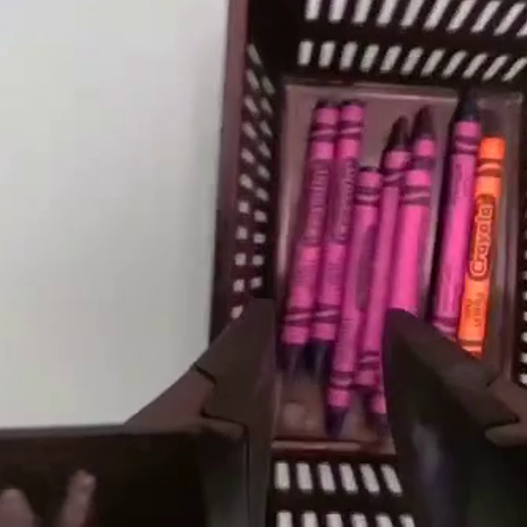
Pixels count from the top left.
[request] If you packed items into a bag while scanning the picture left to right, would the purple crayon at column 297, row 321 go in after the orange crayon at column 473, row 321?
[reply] no
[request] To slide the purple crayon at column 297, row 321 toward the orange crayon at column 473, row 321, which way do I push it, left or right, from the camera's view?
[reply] right
